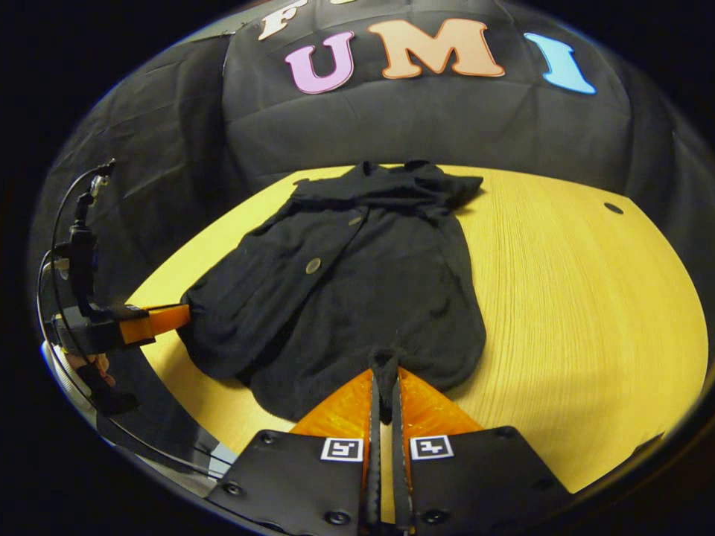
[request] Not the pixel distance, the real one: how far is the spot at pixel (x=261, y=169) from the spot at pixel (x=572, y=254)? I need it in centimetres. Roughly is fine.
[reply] 113
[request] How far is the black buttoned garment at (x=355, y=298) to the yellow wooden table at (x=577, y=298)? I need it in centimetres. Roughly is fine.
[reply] 24
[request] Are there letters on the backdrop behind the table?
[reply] Yes, colorful ones.
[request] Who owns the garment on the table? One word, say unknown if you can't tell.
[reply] Unknown
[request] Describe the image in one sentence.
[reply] A wide-angle wrist view shows a black-and-orange gripper holding the near edge of a dark buttoned garment on a light wood table, with a second orange-tipped gripper at its left side and colorful letters on a black backdrop.
